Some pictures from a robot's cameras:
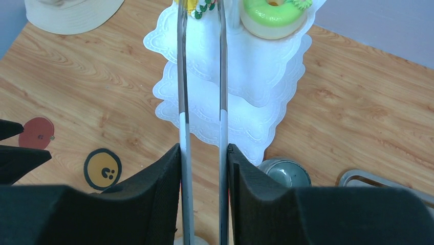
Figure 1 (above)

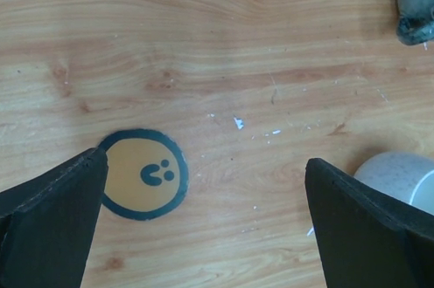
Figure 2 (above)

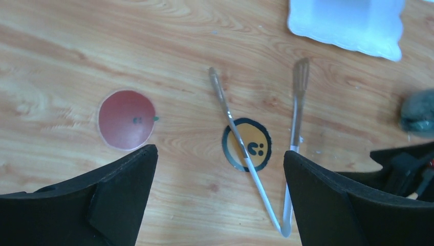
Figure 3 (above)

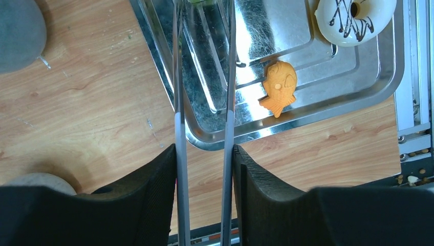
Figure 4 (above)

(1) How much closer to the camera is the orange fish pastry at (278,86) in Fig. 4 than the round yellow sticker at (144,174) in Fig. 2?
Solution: 4.0 inches.
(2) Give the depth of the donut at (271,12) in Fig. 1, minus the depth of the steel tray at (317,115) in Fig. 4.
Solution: -1.8 inches.
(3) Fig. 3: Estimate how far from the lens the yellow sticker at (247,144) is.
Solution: 14.3 inches.
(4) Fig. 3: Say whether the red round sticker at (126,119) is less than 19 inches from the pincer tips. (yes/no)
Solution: Yes.
